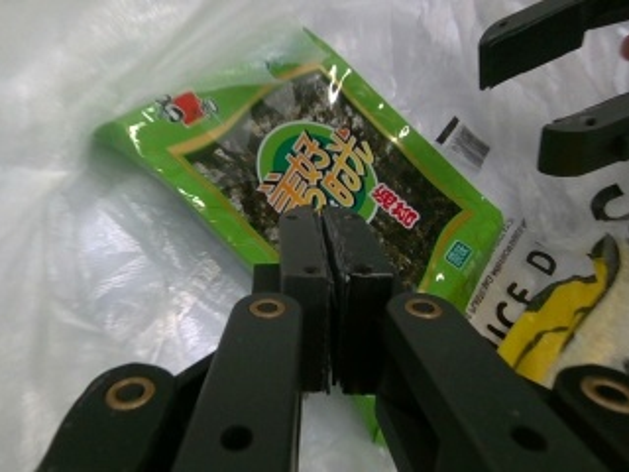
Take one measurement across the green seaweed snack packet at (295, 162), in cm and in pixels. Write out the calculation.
True span ≈ 13.4 cm
Endpoints: (201, 82), (464, 304)
Span in pixels = √((464 − 201)² + (304 − 82)²) = 344 px
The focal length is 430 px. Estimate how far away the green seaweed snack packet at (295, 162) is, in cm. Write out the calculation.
Distance from the camera = focal length × true span ÷ span in pixels = 430 × 13.4 ÷ 344 = 16.8 cm
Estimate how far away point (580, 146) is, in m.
0.131
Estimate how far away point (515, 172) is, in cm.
22.6
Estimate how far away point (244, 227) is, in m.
0.143
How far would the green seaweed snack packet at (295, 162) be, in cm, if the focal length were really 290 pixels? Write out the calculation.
Distance from the camera = focal length × true span ÷ span in pixels = 290 × 13.4 ÷ 344 = 11.3 cm
